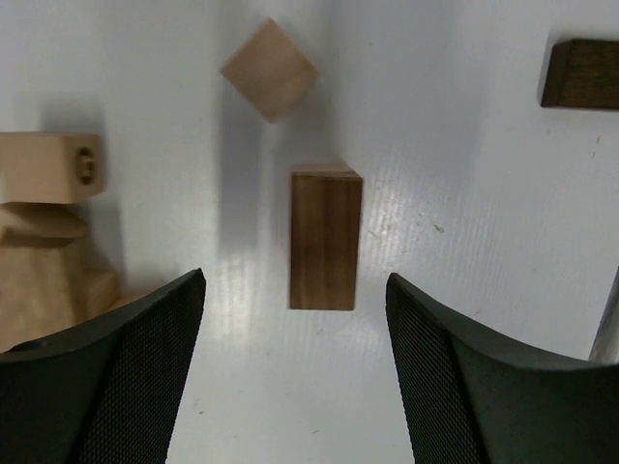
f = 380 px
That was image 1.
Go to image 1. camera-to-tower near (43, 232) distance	0.172m
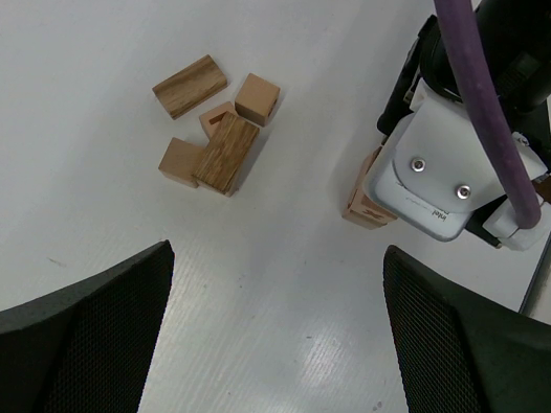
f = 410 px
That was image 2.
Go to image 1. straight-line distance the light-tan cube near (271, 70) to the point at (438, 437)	0.141m
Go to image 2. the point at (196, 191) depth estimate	0.363m
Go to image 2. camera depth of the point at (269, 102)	0.348m
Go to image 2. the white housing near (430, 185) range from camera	0.150m
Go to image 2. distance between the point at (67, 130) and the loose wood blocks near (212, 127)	0.131m
